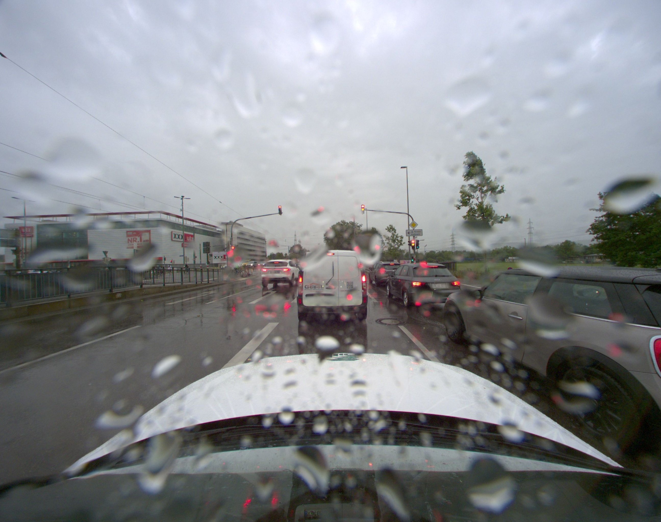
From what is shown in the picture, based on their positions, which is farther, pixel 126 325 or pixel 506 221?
pixel 506 221

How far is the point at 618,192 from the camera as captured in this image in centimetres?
2944

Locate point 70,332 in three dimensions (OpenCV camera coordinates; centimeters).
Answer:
(-823, 225, 769)

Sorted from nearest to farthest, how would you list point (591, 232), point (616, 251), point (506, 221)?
point (506, 221), point (616, 251), point (591, 232)

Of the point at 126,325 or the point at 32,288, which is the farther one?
the point at 126,325

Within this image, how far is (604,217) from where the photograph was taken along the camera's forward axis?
31.7 m

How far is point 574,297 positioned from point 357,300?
3.78 m

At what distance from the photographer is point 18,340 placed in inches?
254

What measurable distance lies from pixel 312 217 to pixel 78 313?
7813mm

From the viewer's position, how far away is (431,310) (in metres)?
7.21

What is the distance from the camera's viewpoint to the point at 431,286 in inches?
288

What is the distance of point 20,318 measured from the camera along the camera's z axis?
20.6 feet

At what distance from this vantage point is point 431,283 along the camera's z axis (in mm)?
7342

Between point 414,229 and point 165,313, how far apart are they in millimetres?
19953

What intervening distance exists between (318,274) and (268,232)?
9.34 m

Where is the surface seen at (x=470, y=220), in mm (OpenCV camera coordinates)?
(9388, -2641, 17095)

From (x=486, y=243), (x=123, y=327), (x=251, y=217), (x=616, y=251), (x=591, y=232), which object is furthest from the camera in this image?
(x=591, y=232)

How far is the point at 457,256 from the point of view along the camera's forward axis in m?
22.0

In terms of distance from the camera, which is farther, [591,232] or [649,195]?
[591,232]

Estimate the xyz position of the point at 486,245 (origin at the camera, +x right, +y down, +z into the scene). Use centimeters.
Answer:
(1006, -92, 1644)

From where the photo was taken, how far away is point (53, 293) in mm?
7443

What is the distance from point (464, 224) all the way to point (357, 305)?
1945cm

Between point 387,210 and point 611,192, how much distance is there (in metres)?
29.4
